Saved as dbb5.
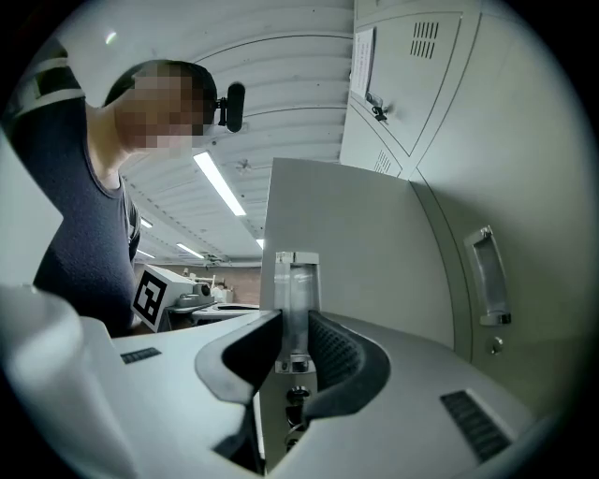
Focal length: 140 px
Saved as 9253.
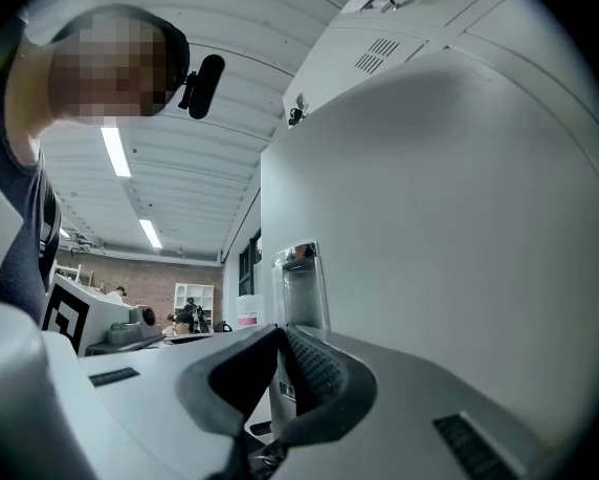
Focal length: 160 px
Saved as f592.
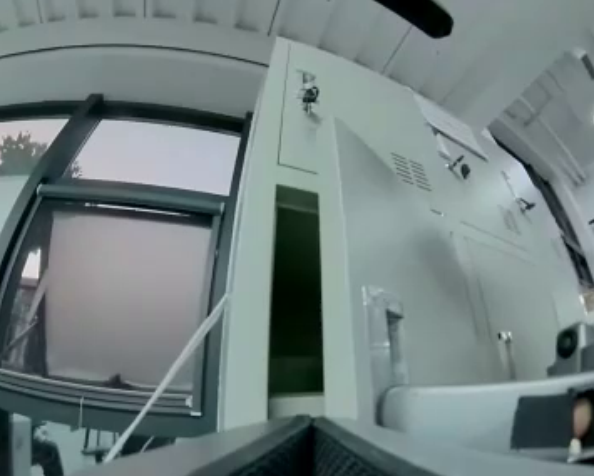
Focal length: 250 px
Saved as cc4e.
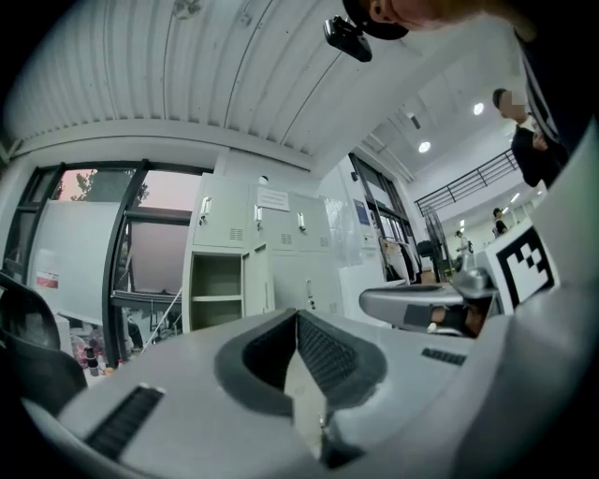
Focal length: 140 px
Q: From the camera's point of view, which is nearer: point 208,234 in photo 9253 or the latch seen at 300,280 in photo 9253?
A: latch seen at 300,280 in photo 9253
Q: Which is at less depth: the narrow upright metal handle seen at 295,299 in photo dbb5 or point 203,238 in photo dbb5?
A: narrow upright metal handle seen at 295,299 in photo dbb5
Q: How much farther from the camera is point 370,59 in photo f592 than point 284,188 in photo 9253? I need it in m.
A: 1.31
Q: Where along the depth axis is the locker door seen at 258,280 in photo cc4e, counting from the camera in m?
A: 0.53
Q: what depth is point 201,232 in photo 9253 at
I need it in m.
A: 3.09
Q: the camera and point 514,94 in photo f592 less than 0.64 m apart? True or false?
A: False
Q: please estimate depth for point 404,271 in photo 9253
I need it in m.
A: 0.08
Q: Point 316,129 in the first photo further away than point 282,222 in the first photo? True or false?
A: True
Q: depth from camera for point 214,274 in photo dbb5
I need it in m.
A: 4.80
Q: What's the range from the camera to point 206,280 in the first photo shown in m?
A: 4.59
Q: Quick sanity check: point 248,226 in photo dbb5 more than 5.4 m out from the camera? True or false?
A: False
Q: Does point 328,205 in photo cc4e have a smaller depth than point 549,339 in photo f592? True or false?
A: False
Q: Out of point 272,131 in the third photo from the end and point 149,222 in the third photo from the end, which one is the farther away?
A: point 149,222 in the third photo from the end
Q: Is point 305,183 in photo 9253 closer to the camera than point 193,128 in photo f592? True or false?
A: True
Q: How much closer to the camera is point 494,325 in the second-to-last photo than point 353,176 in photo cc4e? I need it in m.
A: 2.23
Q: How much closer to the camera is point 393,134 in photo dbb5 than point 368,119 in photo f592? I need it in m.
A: 0.20
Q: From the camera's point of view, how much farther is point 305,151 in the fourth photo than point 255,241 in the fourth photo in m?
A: 1.07
